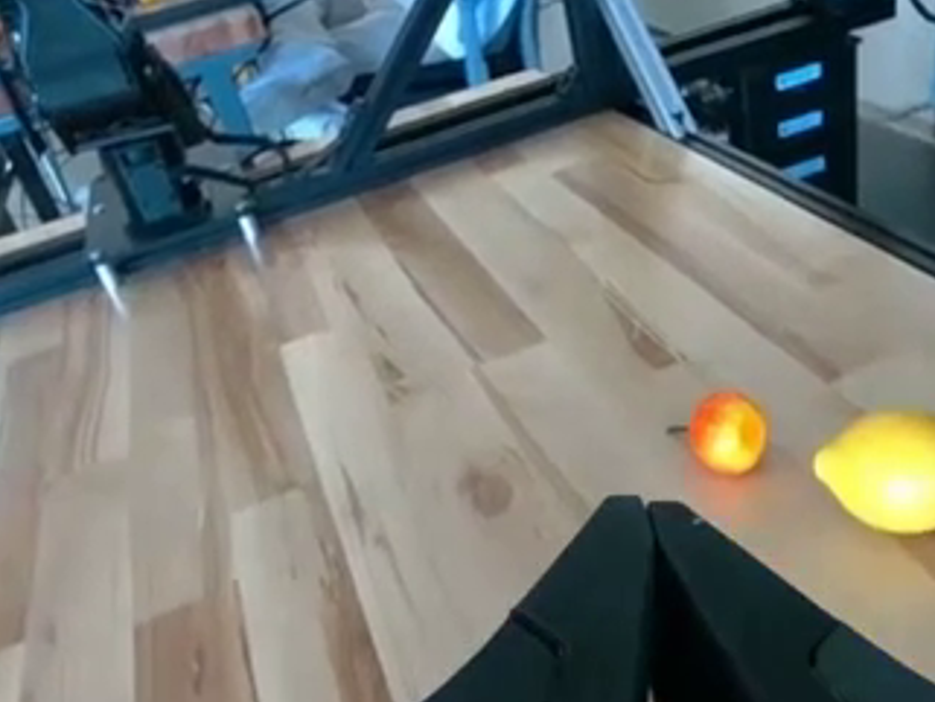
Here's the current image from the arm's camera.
If the small orange fruit at column 729, row 432 were pushed toward the right edge of the photo, would it get horizontally farther from the lemon at column 904, row 470?
no

Suppose the small orange fruit at column 729, row 432 gets packed so it sits right over the lemon at column 904, row 470. In the photo, does the small orange fruit at column 729, row 432 move left or right?
right

